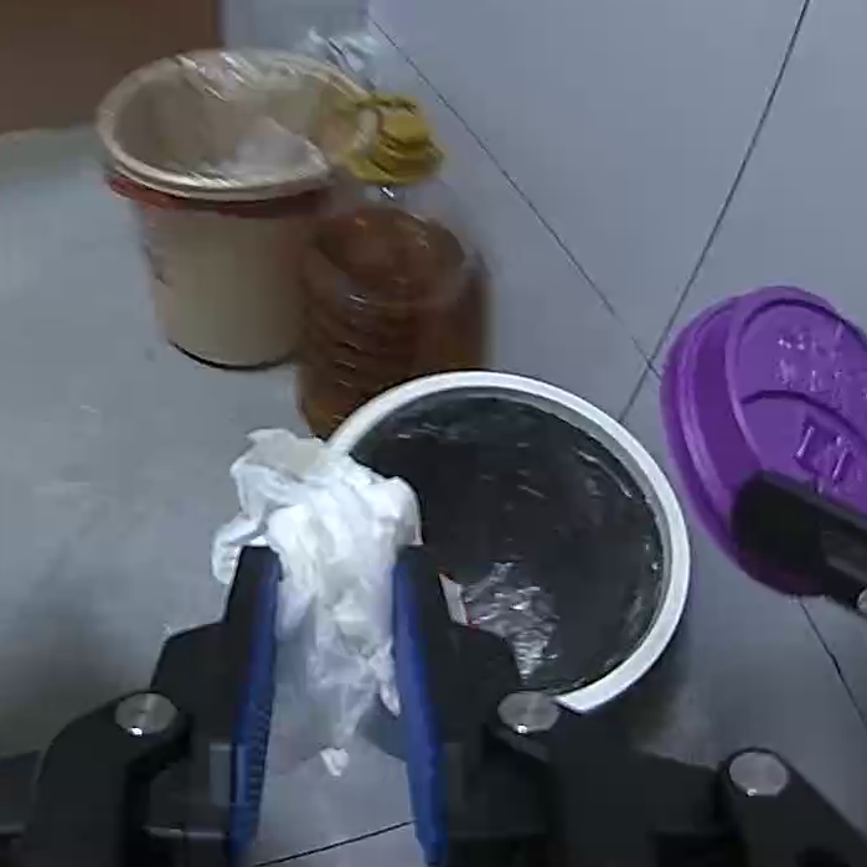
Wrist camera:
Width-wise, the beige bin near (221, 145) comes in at 19 centimeters.
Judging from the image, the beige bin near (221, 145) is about 33 centimeters long.
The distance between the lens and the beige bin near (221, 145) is 81 centimeters.
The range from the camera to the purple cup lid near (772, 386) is 15 centimeters.
